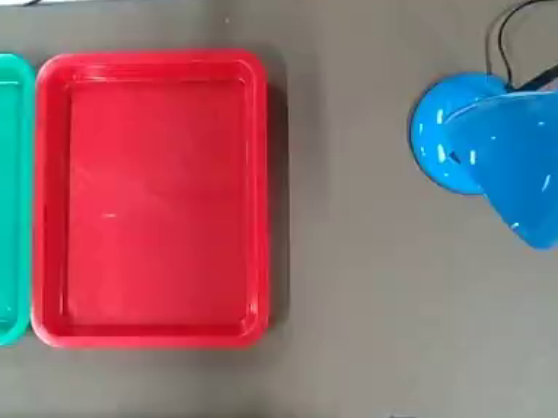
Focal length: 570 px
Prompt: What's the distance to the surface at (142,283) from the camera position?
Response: Close to 63.6 centimetres.

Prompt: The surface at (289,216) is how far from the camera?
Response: 64.7 centimetres.

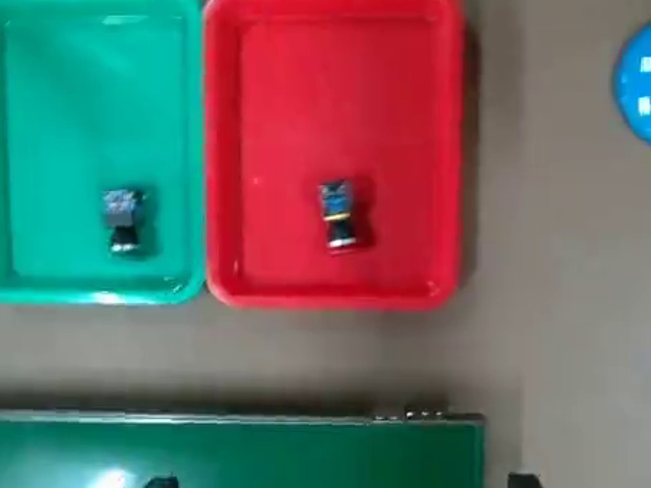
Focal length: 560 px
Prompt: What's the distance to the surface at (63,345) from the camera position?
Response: Close to 65.6 centimetres.

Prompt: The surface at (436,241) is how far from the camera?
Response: 58.3 centimetres.

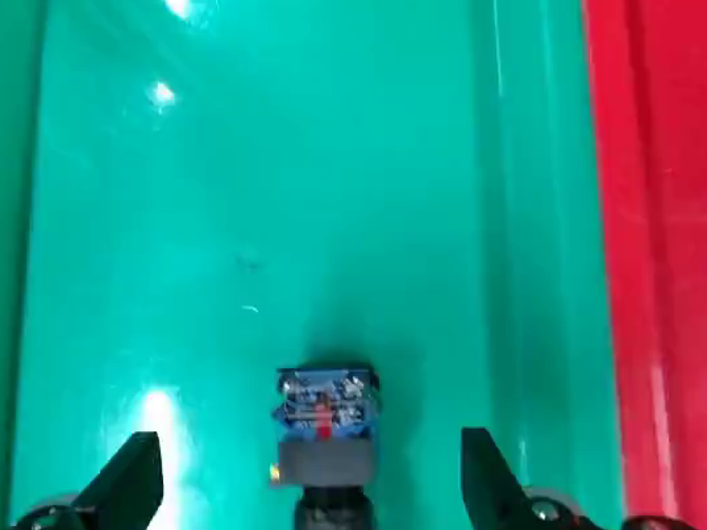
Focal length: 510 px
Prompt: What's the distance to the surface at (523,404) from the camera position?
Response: Close to 18.9 centimetres.

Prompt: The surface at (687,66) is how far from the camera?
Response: 19.9 centimetres.

